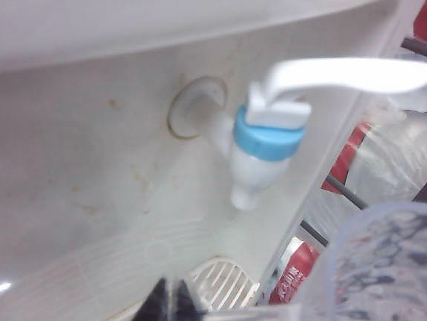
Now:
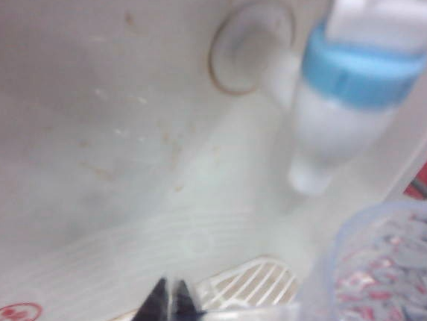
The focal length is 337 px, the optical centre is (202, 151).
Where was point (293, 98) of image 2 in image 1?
[229, 150]
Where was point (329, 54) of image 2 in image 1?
[249, 130]
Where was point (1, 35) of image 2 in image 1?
[25, 123]
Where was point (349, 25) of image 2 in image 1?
[258, 116]
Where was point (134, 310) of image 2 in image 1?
out of view
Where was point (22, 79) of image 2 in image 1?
[36, 150]
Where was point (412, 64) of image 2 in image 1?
[294, 137]
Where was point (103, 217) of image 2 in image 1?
[86, 243]
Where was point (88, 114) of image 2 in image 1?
[80, 167]
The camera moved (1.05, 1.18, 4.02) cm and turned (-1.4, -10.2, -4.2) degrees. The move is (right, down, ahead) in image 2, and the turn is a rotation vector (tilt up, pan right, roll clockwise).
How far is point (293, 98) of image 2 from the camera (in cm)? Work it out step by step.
Match in image 1: (229, 150)
Lens distortion: small
With the camera's turn undone = (229, 150) rotated by (1.4, 10.2, 4.2) degrees = (291, 146)
Shift in y = 146 - 98 = 48 px
Pixels from centre = 146 - 151 = -5 px
Depth = (focal length × move down - pixels from centre × move ahead) / shift = (337 × 1.18 - (-5) × 4.02) / 48 = (397.66 - (-20.1)) / 48 = 417.76 / 48 = 8.7 cm
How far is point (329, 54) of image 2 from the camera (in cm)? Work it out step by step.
Match in image 1: (249, 130)
Lens distortion: small
With the camera's turn undone = (249, 130) rotated by (1.4, 10.2, 4.2) degrees = (314, 127)
Shift in y = 127 - 54 = 73 px
Pixels from centre = 127 - 151 = -24 px
Depth = (focal length × move down - pixels from centre × move ahead) / shift = (337 × 1.18 - (-24) × 4.02) / 73 = (397.66 - (-96.48)) / 73 = 494.14 / 73 = 6.8 cm
